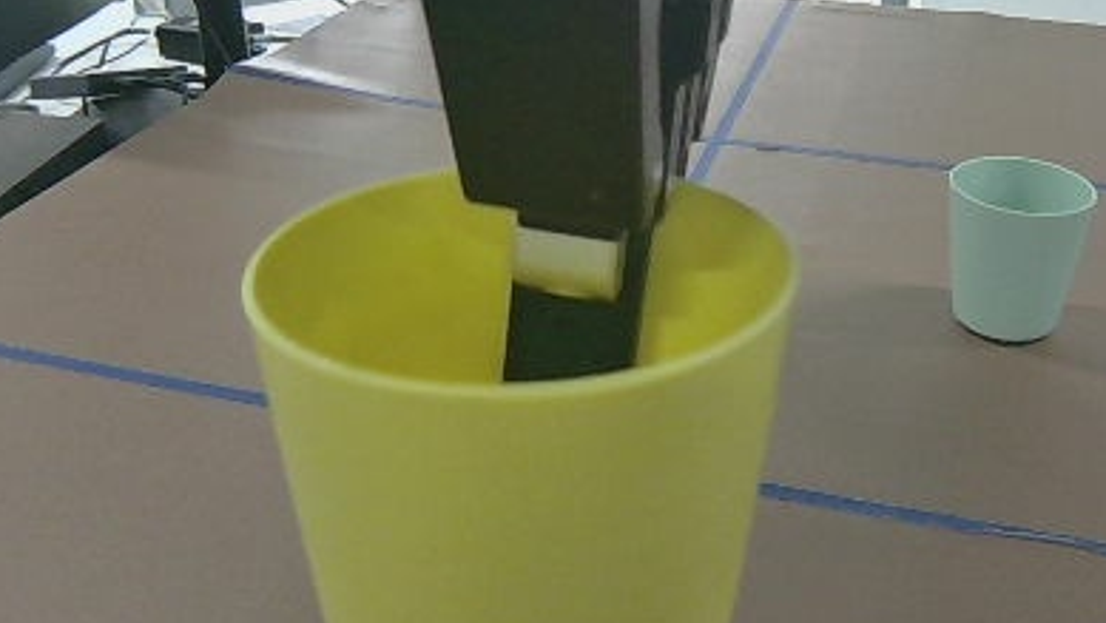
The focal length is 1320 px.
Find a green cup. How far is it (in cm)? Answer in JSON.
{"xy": [1022, 211], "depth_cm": 69.1}
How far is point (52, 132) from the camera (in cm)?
102.9
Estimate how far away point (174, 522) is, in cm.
56.4
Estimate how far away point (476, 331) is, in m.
0.267
